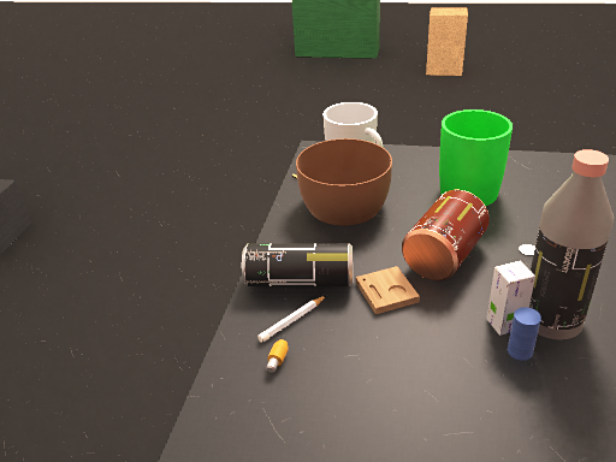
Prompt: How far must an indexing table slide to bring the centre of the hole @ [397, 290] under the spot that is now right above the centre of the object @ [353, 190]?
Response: 214 millimetres.

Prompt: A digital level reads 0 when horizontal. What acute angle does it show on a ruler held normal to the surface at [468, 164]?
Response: 1°.

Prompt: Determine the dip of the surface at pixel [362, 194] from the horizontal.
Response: 88°.

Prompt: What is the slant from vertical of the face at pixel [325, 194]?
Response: 2°.

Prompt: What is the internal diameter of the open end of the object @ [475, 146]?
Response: 87 millimetres.

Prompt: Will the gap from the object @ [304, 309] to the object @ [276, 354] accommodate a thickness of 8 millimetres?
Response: Yes.

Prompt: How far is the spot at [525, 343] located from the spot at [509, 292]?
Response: 54 millimetres.

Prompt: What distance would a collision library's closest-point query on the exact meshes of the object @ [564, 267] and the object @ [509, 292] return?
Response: 5 millimetres.

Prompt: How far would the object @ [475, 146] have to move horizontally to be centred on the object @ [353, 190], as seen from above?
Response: 188 millimetres.

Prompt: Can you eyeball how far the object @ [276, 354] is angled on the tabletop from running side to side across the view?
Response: 72°.

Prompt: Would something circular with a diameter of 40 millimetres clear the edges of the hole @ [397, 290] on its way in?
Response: No.

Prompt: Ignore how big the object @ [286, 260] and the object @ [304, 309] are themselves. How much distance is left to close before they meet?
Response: 12 millimetres.

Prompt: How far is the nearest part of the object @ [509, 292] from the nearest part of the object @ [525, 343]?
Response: 14 millimetres.

